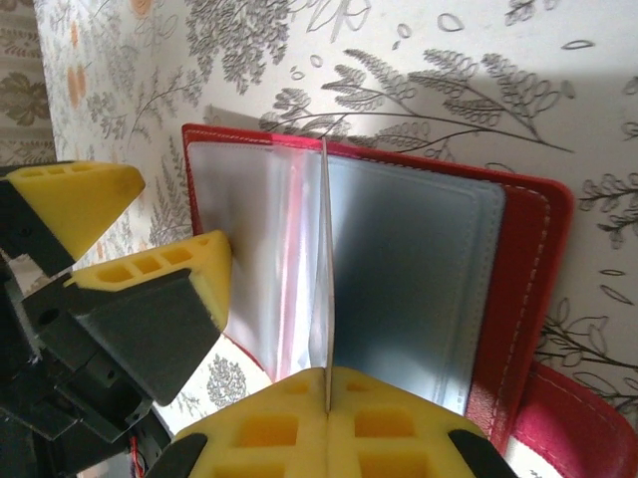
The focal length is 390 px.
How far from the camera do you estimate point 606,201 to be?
7.4 centimetres

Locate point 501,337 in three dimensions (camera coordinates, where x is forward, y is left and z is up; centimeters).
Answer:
(9.0, -4.2, -2.3)

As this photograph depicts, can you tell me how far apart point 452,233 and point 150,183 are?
22.4cm

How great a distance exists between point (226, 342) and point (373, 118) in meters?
0.15

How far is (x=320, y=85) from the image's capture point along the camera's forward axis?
127 mm

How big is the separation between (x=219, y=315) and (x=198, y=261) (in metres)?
0.02

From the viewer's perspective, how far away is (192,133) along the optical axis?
191 mm

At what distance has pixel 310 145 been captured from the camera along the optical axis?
0.13 m

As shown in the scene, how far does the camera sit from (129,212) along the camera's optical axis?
11.97 inches

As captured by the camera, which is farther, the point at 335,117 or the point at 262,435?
the point at 335,117

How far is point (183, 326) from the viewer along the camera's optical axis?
0.467 ft

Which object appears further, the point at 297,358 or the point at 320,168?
the point at 297,358

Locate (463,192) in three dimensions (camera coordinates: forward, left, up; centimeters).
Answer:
(9.1, -3.3, 1.1)

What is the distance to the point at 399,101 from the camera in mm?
105

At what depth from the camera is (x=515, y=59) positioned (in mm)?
82

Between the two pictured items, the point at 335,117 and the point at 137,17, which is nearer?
the point at 335,117

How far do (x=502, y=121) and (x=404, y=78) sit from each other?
0.03 meters
